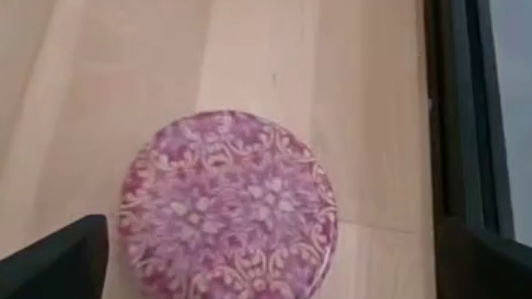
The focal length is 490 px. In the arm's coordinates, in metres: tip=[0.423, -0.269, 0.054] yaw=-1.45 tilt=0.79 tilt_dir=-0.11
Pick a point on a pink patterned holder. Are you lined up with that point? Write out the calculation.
Pink patterned holder: pixel (228, 219)
Where the gripper would land if lowered vertically: (248, 264)
Error right in the picture ≈ -0.006 m
Error up in the picture ≈ 0.012 m
Picture right, in the arm's axes = (cos(yaw), sin(yaw)) = (cos(-1.45), sin(-1.45)) = (0.121, -0.993)
Picture up, in the arm's axes = (-sin(yaw), cos(yaw)) = (0.993, 0.121)
Move = error right × picture right + error up × picture up = -0.006 × (0.121, -0.993) + 0.012 × (0.993, 0.121) = (0.011, 0.007) m
Goal = tip + move = (0.423, -0.269) + (0.011, 0.007) = (0.434, -0.262) m
Distance to move = √(0.011² + 0.007²) = 0.013 m
Lined up (within 0.02 m)? 0.013 < 0.02, so yes
